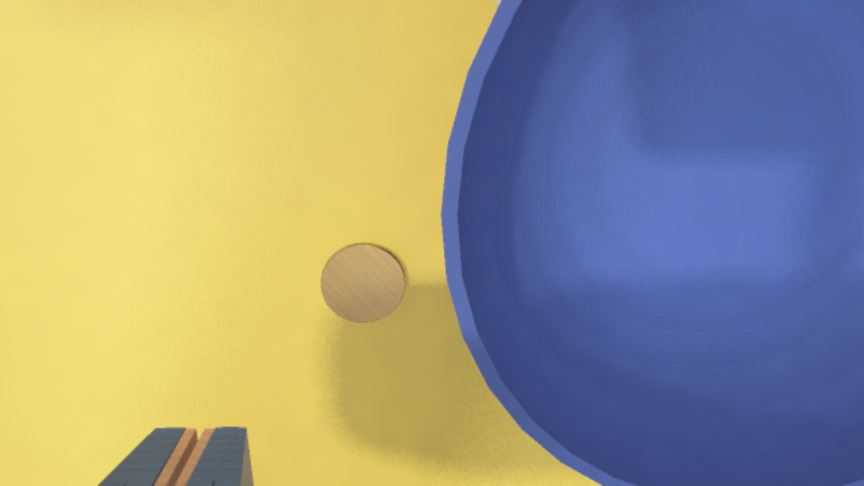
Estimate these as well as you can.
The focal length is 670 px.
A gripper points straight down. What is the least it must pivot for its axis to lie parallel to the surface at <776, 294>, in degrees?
60°
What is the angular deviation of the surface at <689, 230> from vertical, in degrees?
90°
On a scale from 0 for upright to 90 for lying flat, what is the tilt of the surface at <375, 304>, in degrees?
90°
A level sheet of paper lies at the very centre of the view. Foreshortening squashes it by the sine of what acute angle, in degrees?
69°
